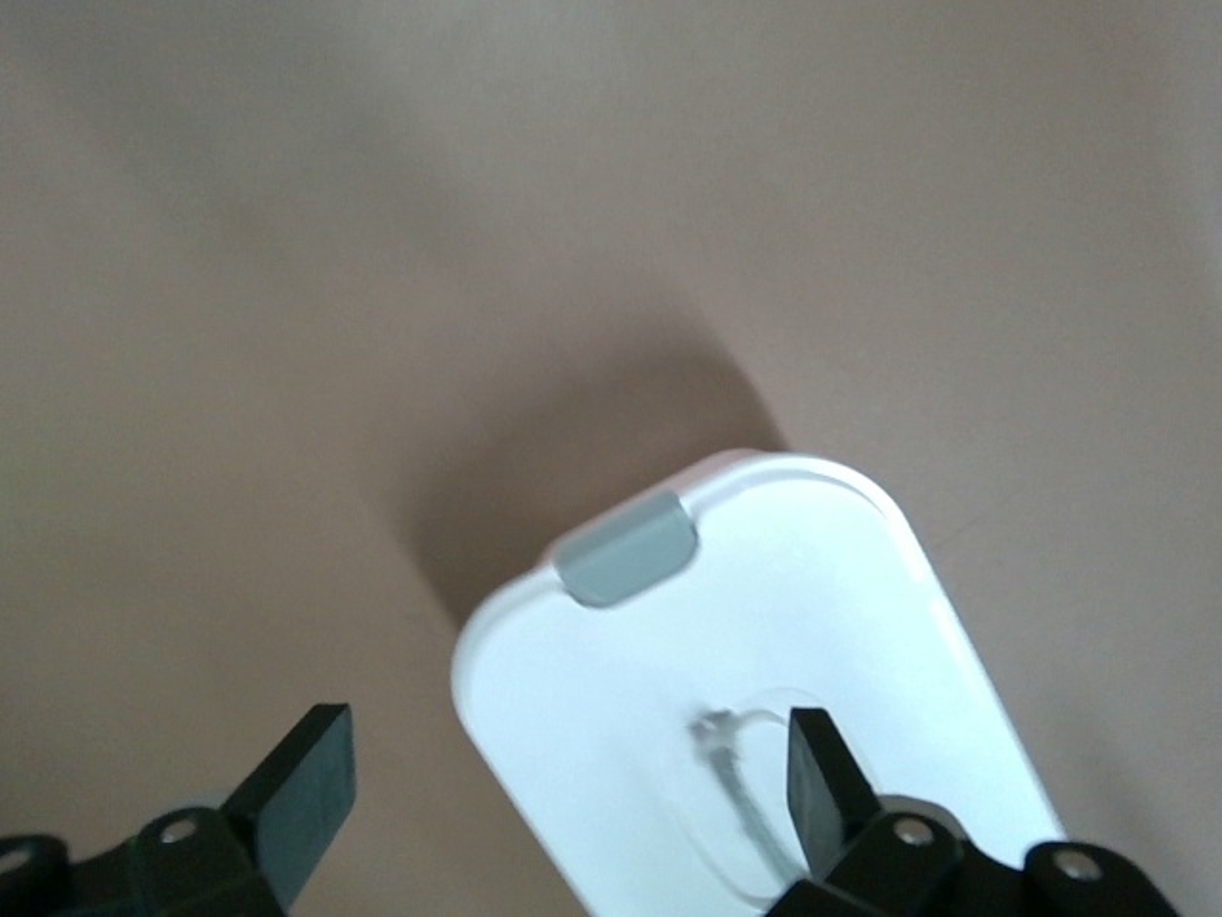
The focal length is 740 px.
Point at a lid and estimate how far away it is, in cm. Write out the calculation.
Location: (631, 679)
Opposite edges: (535, 833), (954, 616)
Span in the image = √((954 − 535)² + (833 − 616)²) = 472 px
Physical span ≈ 23.8 cm
Depth = focal length × physical span ÷ span in the image = 740 × 23.8 ÷ 472 = 37.3 cm
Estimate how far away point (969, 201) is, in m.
0.44
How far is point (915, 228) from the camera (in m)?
0.45
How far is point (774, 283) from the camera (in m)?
0.46
